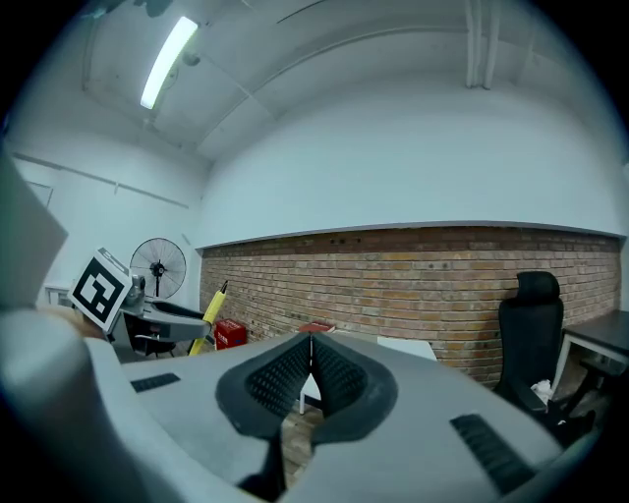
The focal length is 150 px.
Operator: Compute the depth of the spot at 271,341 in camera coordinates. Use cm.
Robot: 9.2 centimetres.
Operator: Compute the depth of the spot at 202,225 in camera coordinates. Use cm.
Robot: 190.6 centimetres.
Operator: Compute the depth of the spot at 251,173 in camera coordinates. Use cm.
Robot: 146.1 centimetres.
